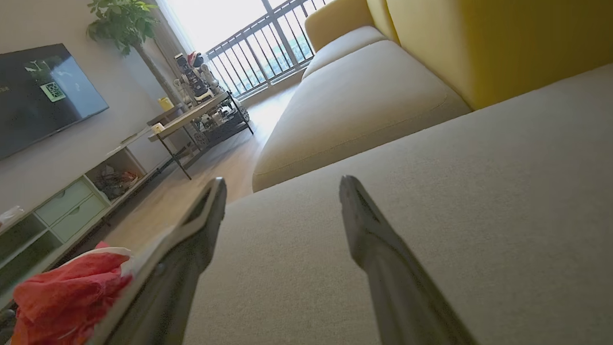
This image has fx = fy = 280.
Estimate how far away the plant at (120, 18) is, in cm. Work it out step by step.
Real size ≈ 72.3 cm
Edges: (91, 37), (146, 3)
Size in the image = √((146 − 91)² + (37 − 3)²) = 65 px
Distance = focal length × real size ÷ size in the image = 280 × 72.3 ÷ 65 = 311.4 cm
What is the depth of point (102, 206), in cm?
225.8
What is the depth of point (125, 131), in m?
3.081
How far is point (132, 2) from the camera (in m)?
3.152
